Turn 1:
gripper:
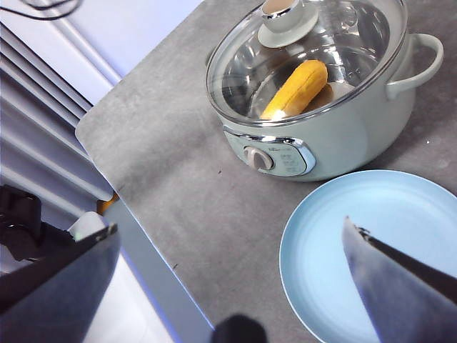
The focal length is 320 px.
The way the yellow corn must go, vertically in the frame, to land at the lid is up.
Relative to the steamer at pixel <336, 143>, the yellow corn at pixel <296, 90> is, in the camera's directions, 28 millimeters to the left, 75 millimeters up and 72 millimeters forward.
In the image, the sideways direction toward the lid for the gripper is right.
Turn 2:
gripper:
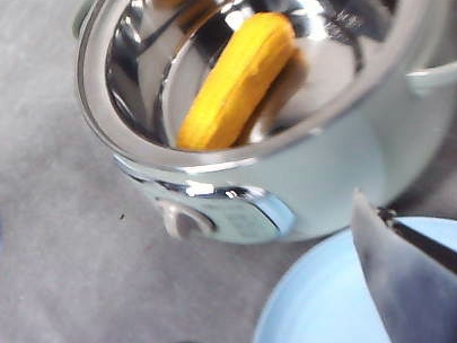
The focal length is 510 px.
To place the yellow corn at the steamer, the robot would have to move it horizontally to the right in the image.
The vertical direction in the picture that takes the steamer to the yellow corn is up.
